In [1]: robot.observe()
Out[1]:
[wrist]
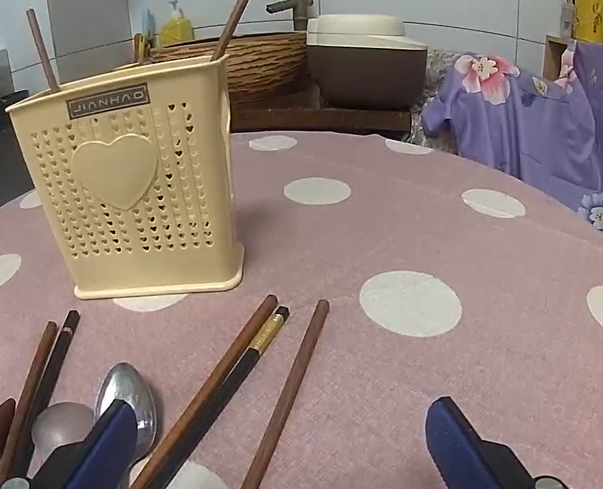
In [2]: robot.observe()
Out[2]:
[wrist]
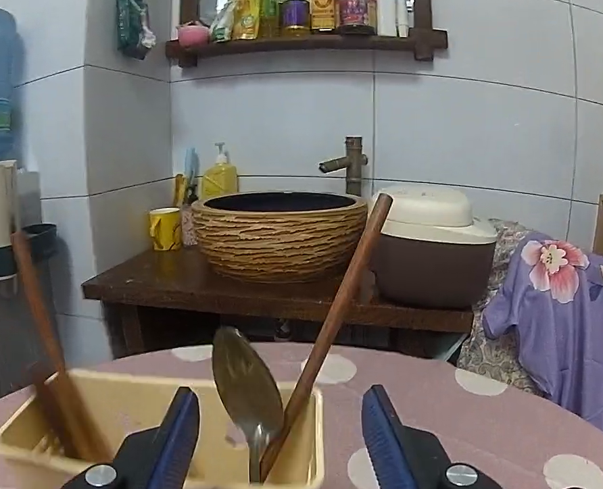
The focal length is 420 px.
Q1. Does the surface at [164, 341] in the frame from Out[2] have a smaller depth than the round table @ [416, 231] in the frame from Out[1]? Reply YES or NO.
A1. NO

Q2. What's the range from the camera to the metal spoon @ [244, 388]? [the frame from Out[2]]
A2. 0.181 m

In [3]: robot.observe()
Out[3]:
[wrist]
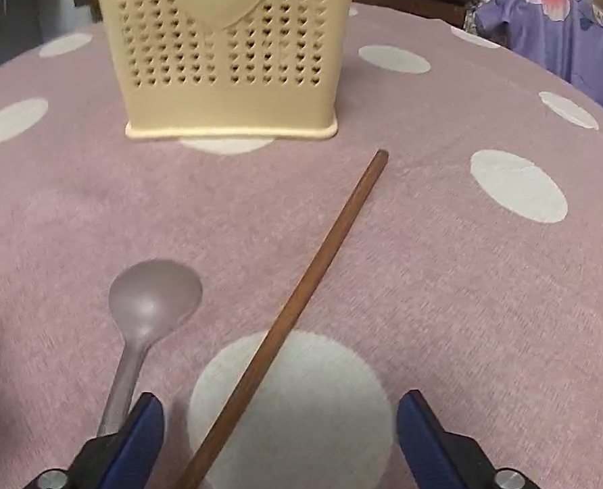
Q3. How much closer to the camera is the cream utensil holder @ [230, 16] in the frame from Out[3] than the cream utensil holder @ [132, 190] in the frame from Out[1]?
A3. 0.056 m

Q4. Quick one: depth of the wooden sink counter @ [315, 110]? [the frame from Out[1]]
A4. 0.776 m

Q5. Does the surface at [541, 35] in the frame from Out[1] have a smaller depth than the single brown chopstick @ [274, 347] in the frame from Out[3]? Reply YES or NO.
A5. NO

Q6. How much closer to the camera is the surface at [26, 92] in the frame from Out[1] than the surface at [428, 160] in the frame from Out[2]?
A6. 0.276 m

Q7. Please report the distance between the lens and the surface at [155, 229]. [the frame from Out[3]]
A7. 0.187 m

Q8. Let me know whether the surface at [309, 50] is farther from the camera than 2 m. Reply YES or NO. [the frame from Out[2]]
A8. NO

